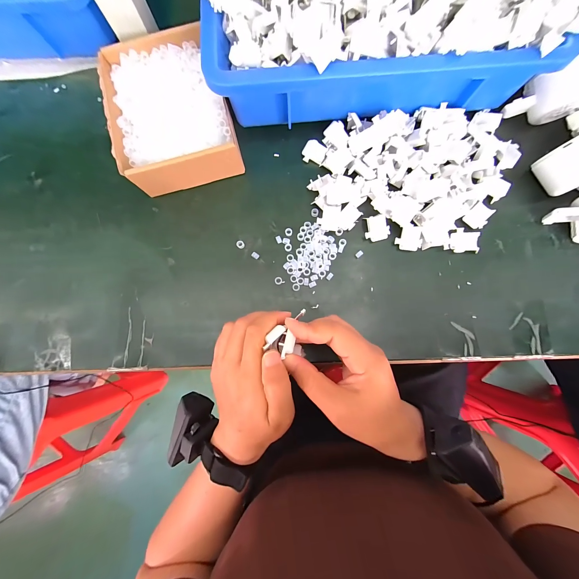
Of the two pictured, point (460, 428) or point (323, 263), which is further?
point (323, 263)

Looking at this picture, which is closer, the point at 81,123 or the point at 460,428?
the point at 460,428

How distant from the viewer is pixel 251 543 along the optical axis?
0.649 feet

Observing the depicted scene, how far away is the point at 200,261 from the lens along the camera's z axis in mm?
309

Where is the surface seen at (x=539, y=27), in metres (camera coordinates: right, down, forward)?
(0.228, -0.240, 0.224)

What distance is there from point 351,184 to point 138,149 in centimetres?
26.2

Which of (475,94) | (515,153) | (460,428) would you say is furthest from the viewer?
(515,153)

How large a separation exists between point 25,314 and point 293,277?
337mm

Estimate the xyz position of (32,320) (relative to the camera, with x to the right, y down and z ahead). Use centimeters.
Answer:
(-31.8, 3.8, 30.4)

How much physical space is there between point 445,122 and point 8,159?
579 millimetres

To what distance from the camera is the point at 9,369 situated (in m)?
0.298

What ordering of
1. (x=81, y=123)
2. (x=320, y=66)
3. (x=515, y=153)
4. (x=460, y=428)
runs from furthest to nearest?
(x=81, y=123) > (x=515, y=153) > (x=320, y=66) > (x=460, y=428)

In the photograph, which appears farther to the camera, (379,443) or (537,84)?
(537,84)

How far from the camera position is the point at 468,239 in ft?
0.954

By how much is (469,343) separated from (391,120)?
27.6 centimetres

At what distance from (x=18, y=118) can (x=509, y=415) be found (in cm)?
120.5

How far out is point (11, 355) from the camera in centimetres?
30.0

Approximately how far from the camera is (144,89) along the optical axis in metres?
0.299

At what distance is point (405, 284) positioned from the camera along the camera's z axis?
0.970 feet

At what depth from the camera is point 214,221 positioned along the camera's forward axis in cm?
31.7

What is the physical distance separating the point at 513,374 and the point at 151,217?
4.773ft

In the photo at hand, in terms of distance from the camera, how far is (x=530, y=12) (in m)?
0.220

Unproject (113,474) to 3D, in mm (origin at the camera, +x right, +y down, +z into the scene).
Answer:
(-755, 794, 1050)
